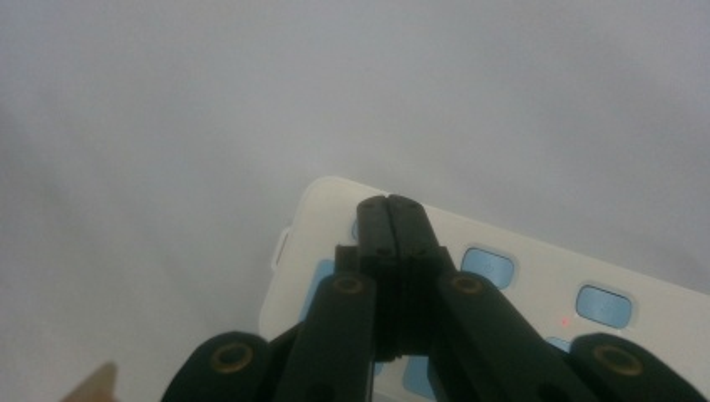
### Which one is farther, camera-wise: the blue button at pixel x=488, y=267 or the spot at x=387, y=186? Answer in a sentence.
In this photo, of the blue button at pixel x=488, y=267 and the spot at x=387, y=186, the more distant one is the spot at x=387, y=186.

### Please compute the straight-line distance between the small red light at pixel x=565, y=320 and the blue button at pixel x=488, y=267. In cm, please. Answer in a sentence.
The Euclidean distance from the small red light at pixel x=565, y=320 to the blue button at pixel x=488, y=267 measures 3.2 centimeters.

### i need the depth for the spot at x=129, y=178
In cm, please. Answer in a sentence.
In this image, the depth of the spot at x=129, y=178 is roughly 17.9 centimeters.

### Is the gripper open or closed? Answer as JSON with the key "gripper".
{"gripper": "closed"}

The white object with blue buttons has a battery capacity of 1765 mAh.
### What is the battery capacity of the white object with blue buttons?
1765 mAh

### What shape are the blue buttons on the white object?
Rectangles with rounded corners

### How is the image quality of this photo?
The photo is soft and slightly grainy, with dull, muted lighting.

